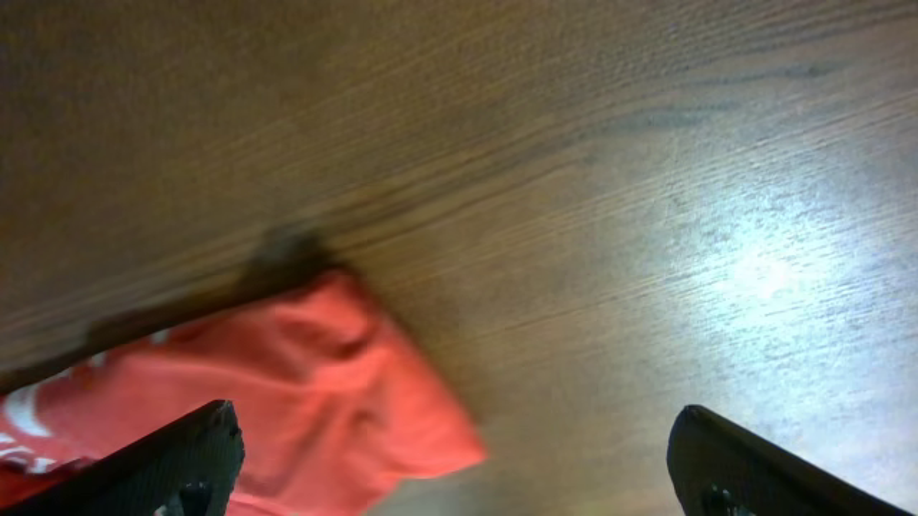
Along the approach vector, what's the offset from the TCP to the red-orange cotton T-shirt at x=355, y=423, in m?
Projected onto the approach axis, the distance from the fingertips to the red-orange cotton T-shirt at x=355, y=423 comes to 0.145 meters.
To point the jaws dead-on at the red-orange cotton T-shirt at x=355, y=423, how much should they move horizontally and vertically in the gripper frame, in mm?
The sideways and vertical offset from the gripper's axis to the red-orange cotton T-shirt at x=355, y=423 is 62 millimeters left and 142 millimeters down.
